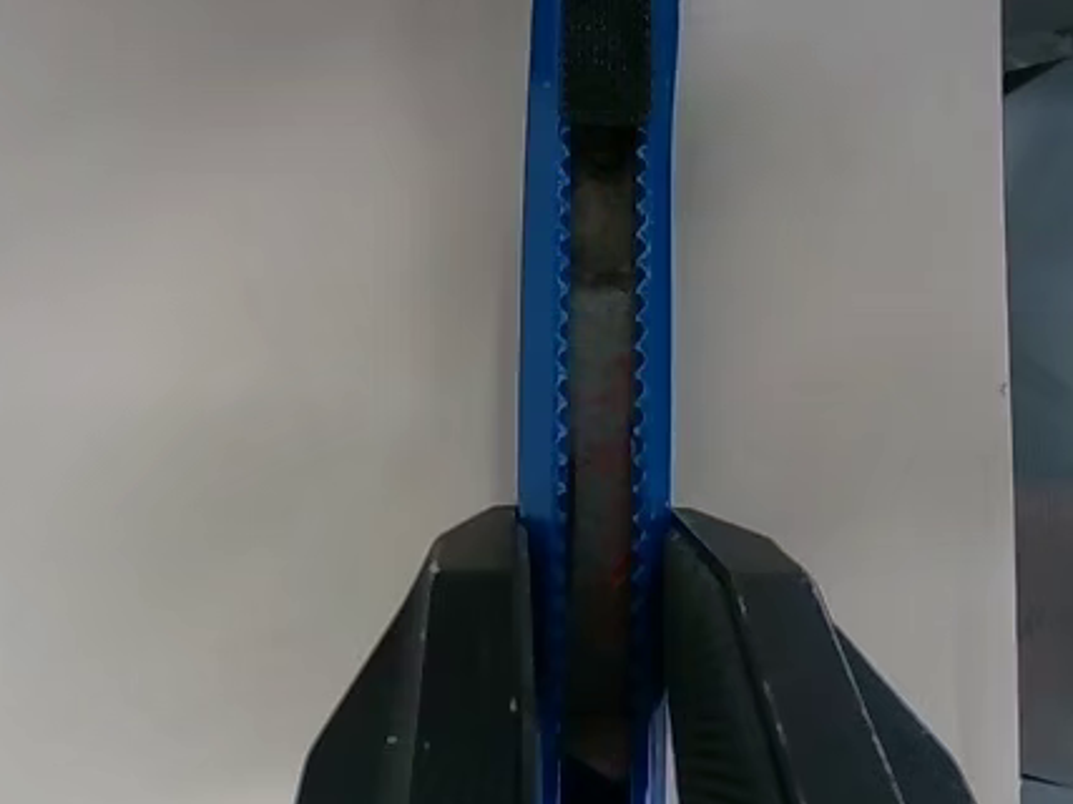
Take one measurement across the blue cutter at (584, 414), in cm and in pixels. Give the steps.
Real size ≈ 1.4 cm
Endpoints: (518, 413), (668, 416)
Size in the image = √((668 − 518)² + (416 − 413)²) = 150 px
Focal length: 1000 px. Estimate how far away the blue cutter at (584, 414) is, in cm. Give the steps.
Depth = focal length × real size ÷ size in the image = 1000 × 1.4 ÷ 150 = 9.3 cm
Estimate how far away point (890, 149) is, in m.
0.110
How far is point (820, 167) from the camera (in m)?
0.109
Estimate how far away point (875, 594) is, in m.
0.105
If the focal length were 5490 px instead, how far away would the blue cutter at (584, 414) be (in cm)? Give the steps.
Depth = focal length × real size ÷ size in the image = 5490 × 1.4 ÷ 150 = 51.2 cm
